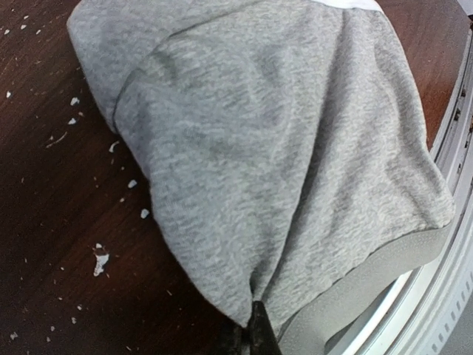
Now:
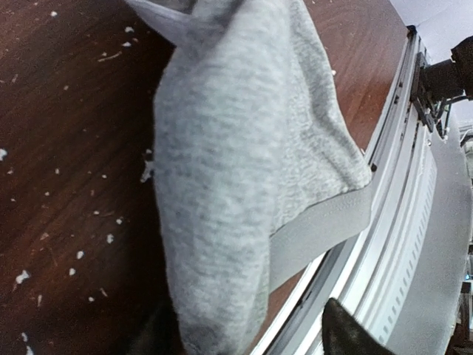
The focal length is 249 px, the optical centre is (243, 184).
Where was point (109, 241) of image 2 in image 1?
[74, 322]
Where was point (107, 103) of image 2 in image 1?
[57, 196]
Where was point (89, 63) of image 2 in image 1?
[39, 151]
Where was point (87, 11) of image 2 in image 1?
[36, 86]
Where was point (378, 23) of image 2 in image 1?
[432, 15]
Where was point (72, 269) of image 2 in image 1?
[48, 337]
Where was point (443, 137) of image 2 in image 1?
out of view
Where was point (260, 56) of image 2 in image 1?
moved
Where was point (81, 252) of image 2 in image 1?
[54, 326]
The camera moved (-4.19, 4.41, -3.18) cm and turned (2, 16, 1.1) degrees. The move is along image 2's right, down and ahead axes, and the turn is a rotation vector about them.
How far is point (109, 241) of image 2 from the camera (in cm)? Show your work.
In image 1: (74, 322)
Lens distortion: too large to triangulate
Depth by eye ≈ 8.9 cm
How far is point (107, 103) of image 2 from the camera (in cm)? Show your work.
In image 1: (57, 196)
Lens distortion: too large to triangulate
Depth by eye ≈ 9.3 cm
